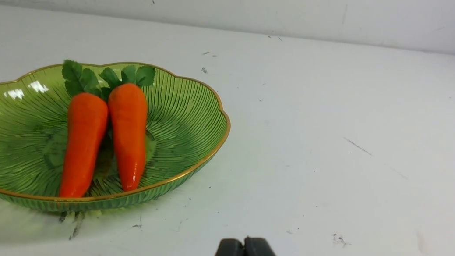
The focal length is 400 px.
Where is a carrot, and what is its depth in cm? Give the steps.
Pixel: (127, 104)
Edges: (113, 139), (145, 134)
Span in pixels = √((145 − 113)² + (139 − 134)²) = 32 px
Physical span ≈ 3.1 cm
Distance from the camera = focal length × physical span / span in pixels = 400 × 3.1 / 32 = 38.8 cm
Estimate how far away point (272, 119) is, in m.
0.49
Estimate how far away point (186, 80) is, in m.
0.45
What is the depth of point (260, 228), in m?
0.34
